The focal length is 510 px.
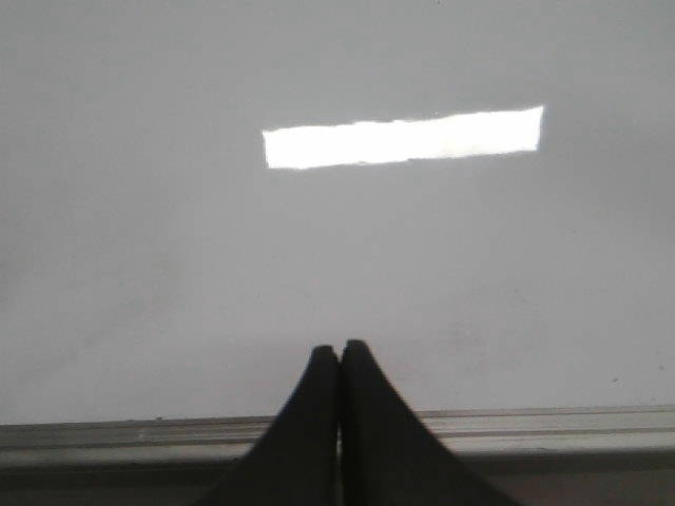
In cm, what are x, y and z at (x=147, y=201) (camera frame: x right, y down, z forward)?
(-10.2, -2.1, 27.1)

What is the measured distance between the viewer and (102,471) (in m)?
0.23

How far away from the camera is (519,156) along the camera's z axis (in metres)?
0.27

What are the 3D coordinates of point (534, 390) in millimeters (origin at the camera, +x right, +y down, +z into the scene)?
(86, 66, 233)

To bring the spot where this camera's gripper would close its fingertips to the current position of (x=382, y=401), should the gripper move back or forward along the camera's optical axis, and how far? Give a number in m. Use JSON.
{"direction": "back", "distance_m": 0.030}

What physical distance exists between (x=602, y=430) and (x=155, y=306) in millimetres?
212

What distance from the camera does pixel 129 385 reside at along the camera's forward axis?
0.24 meters

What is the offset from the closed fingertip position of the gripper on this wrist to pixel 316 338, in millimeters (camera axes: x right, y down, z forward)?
(-13, 14, 128)

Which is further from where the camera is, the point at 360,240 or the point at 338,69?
the point at 338,69

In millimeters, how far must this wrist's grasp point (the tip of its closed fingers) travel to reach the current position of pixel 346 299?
132

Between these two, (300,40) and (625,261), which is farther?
(300,40)

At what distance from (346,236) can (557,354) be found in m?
0.11

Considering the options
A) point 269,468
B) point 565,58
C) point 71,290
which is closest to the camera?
point 269,468

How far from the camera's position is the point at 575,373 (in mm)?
234

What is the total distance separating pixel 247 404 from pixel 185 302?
0.06m

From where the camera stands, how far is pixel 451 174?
0.871ft

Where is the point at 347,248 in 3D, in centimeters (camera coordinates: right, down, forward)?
(0.3, 0.3, 25.7)

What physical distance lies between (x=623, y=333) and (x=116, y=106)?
0.929 feet

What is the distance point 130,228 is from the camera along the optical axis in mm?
268

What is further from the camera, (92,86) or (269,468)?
(92,86)

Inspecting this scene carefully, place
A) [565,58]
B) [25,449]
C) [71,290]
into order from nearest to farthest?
[25,449]
[71,290]
[565,58]

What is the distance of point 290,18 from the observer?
29.7 centimetres

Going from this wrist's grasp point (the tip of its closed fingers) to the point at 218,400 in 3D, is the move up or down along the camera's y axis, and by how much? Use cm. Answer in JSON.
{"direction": "down", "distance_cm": 4.1}

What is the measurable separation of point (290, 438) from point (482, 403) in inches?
6.94

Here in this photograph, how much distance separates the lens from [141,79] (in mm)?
292

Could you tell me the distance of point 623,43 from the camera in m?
0.28

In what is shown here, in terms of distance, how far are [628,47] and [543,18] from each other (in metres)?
0.05
